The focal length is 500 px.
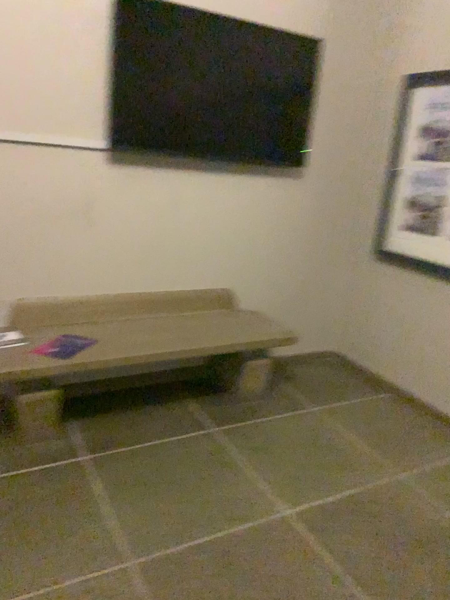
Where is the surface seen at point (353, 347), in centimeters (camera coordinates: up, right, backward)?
(-38, 93, -359)

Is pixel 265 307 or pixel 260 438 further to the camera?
pixel 265 307

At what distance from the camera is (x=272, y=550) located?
1907 millimetres

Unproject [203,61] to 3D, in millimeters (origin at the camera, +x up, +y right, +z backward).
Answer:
(1257, -109, -2707)

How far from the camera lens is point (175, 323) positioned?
2.91 m

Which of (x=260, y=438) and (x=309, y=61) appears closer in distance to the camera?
(x=260, y=438)

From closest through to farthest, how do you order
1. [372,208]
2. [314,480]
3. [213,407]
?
[314,480] → [213,407] → [372,208]

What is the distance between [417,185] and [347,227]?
0.65 m

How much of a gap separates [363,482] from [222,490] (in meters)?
0.68

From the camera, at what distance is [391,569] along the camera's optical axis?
1883mm

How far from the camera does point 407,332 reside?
3.15 meters

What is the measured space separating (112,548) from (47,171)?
177 centimetres

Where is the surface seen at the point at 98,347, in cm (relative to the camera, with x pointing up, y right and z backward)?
(-27, -63, -251)

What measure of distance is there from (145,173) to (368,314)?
177 cm

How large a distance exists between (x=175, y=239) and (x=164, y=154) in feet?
1.65

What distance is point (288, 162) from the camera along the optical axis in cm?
317

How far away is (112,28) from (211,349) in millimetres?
1682

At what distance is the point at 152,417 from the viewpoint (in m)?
2.76

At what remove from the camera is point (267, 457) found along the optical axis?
250 cm

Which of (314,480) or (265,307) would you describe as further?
(265,307)

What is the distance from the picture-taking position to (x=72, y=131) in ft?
8.32

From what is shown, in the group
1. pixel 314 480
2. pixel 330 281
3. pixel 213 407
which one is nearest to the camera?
pixel 314 480

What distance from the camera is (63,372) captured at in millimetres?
2320
